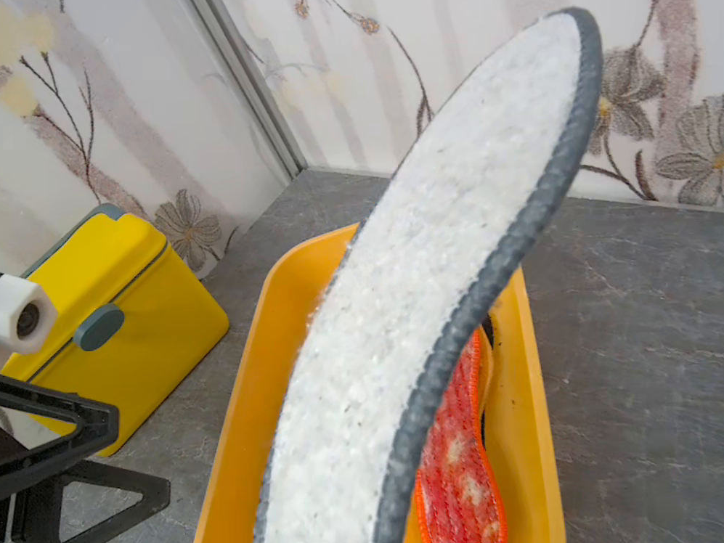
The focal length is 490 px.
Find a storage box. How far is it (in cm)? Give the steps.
Position in the image: (141, 321)
Endpoints: (39, 263), (173, 388)
Size in pixels = √((173 - 39)² + (388 - 263)²) = 183 px
Real size ≈ 19.4 cm
Depth = focal length × real size / size in pixels = 490 × 19.4 / 183 = 51.9 cm
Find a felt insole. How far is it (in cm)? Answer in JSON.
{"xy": [392, 375], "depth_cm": 11.4}
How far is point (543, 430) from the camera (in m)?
0.29
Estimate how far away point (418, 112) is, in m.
0.60
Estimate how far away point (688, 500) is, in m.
0.31
